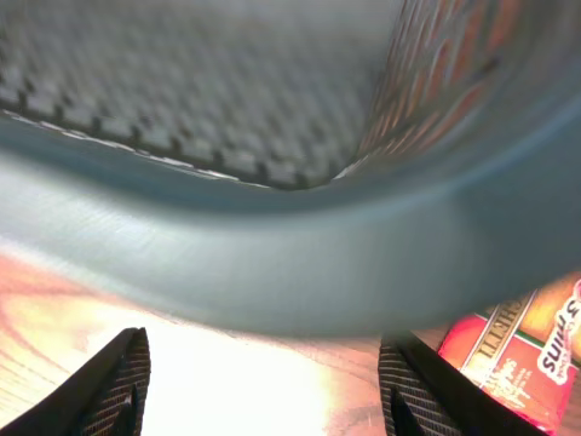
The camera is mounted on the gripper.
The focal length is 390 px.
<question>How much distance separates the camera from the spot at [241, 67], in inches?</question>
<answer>Somewhere near 11.9 in.</answer>
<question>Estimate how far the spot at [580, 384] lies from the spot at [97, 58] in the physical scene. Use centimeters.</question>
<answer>approx 45.8 cm</answer>
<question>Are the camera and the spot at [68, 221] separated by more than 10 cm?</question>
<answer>no</answer>
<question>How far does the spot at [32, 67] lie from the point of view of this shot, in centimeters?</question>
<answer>Around 31.8 cm.</answer>
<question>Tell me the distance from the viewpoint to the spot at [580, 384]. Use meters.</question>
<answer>About 0.309 m from the camera.</answer>
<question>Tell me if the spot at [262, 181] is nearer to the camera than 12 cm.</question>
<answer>no</answer>
